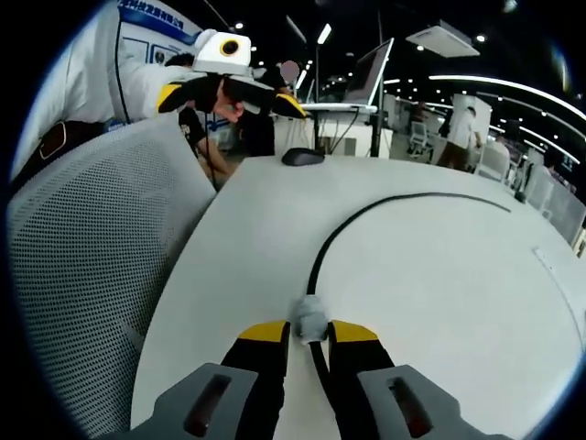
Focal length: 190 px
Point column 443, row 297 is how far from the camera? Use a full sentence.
Point column 443, row 297 has a depth from the camera of 13.1 cm.
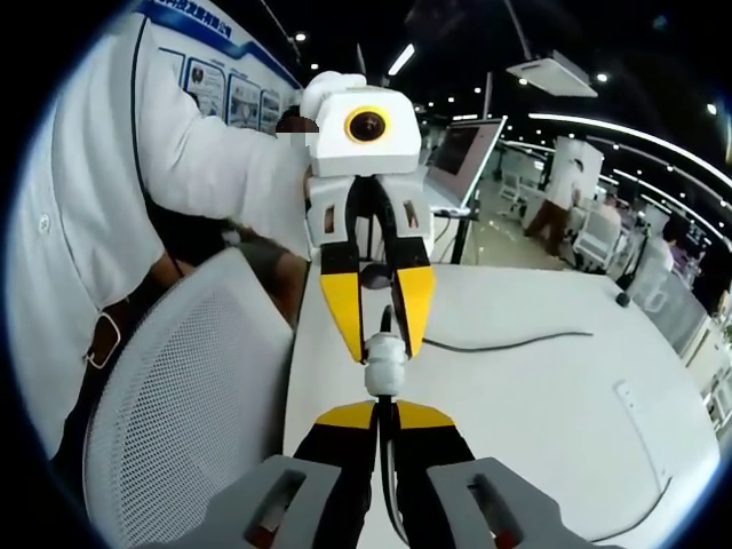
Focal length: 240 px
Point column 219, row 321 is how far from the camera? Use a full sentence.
Point column 219, row 321 has a depth from the camera of 23.2 cm.
